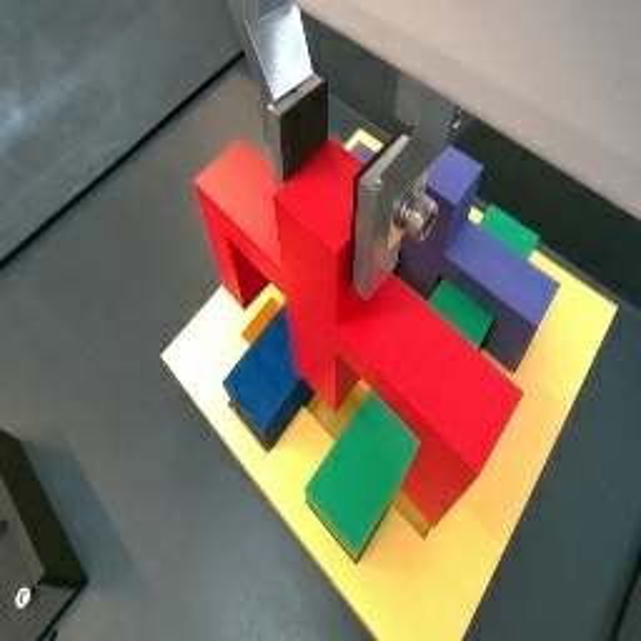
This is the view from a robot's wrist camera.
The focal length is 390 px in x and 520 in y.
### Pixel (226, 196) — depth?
0.187 metres.

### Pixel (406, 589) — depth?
0.214 metres.

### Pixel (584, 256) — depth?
0.336 metres.

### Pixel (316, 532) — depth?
0.229 metres.

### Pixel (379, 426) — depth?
0.223 metres.

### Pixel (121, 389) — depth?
0.334 metres.

